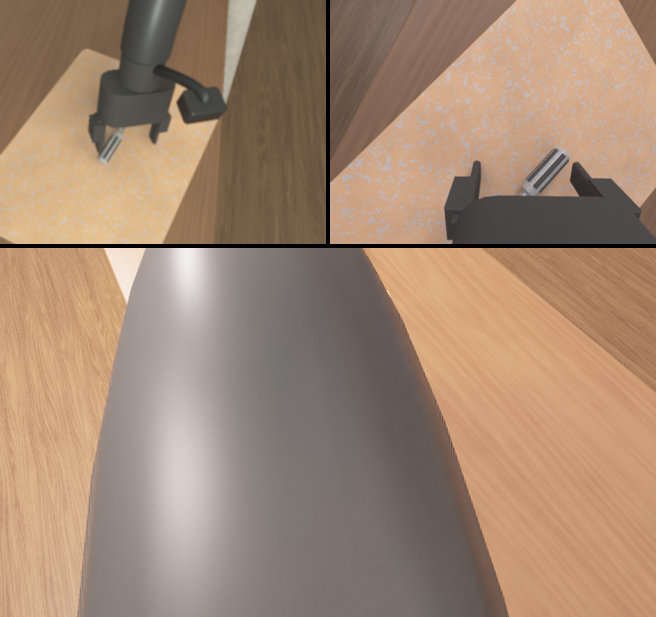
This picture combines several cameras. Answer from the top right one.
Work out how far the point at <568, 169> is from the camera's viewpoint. Approximately 20.5 cm.
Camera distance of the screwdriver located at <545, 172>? 17.8 cm.
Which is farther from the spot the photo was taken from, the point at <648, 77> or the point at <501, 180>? The point at <648, 77> sits farther back.
